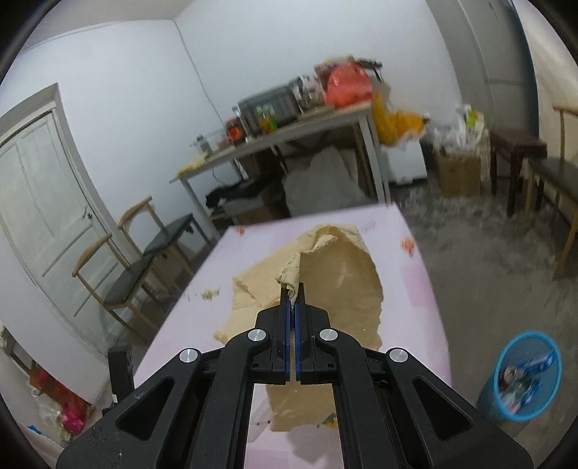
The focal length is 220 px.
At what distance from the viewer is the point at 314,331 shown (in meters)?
0.085

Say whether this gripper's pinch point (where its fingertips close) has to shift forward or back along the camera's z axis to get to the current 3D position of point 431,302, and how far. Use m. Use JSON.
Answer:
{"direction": "forward", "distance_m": 0.178}

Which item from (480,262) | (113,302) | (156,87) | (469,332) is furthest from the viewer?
(156,87)

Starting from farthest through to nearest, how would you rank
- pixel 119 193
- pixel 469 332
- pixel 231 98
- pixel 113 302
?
pixel 231 98 > pixel 119 193 > pixel 113 302 > pixel 469 332

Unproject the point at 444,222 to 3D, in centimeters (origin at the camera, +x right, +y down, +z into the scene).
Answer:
(84.7, -9.1, 106.0)

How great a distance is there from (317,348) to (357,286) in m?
0.078

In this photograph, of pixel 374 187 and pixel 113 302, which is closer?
pixel 113 302

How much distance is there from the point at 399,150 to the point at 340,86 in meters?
0.830

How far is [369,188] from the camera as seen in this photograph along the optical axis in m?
1.530

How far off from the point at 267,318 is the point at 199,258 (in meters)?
1.831

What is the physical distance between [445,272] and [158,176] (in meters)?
2.166

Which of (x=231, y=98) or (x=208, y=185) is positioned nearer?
(x=208, y=185)

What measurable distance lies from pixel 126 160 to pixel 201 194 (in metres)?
0.768

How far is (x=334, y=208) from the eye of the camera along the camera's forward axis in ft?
4.742

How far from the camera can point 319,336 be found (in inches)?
3.12

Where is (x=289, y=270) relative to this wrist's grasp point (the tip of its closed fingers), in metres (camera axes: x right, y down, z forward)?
(-0.004, -0.019, -0.010)

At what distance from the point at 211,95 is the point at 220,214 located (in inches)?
60.07

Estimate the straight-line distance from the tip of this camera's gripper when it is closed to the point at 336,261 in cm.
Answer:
3.4

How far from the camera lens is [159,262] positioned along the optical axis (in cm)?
142.0

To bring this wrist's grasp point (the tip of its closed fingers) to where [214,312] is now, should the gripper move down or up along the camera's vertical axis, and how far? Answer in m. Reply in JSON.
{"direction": "down", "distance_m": 0.136}

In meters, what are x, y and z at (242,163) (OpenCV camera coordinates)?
(-0.480, -0.674, 1.886)

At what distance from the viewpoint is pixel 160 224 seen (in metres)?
1.602

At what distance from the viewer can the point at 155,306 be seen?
4.785 ft

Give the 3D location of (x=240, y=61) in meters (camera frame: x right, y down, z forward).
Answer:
(-0.576, -1.843, 1.728)

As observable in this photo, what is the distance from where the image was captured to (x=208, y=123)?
7.060ft

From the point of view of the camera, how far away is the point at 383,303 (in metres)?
0.332
